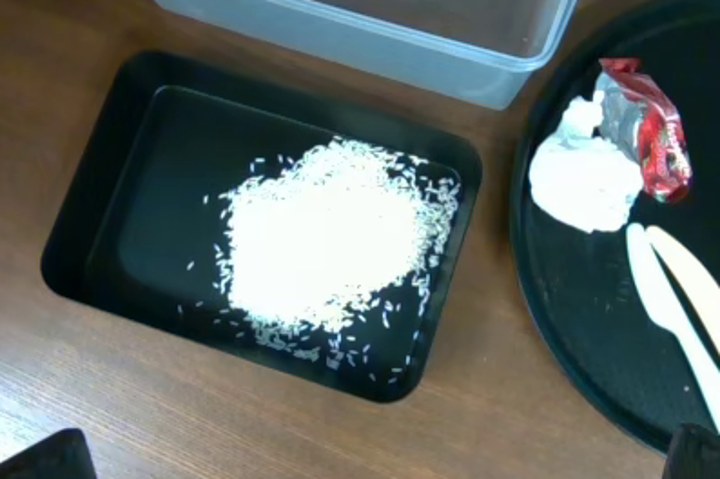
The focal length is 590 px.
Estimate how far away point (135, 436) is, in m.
0.410
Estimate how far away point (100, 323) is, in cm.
42.4
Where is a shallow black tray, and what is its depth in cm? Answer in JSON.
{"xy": [93, 195], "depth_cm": 42.5}
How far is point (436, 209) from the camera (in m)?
0.433
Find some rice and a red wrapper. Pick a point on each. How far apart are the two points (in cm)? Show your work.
Rice: pixel (329, 249), depth ≈ 43.0 cm
Red wrapper: pixel (651, 118), depth ≈ 39.6 cm
Difference across the image ≈ 23.8 cm
Depth difference = 43.0 − 39.6 = 3.4 cm
Straight-line distance = √(difference across the image² + depth difference²) = √(23.8² + 3.4²) = 24.0 cm
